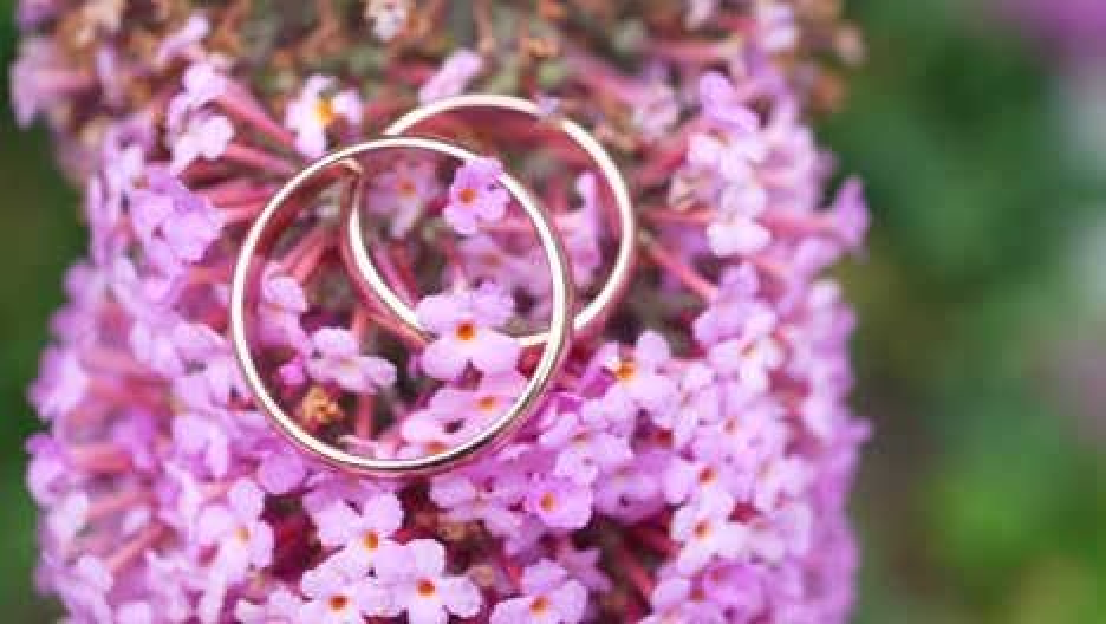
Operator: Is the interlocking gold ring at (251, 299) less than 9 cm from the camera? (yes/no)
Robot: no
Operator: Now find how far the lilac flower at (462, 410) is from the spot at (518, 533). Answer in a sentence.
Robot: The segment joining the spot at (518, 533) and the lilac flower at (462, 410) has a length of 0.9 cm.
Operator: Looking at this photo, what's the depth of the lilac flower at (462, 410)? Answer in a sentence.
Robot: The lilac flower at (462, 410) lies at roughly 15.6 cm from the camera.
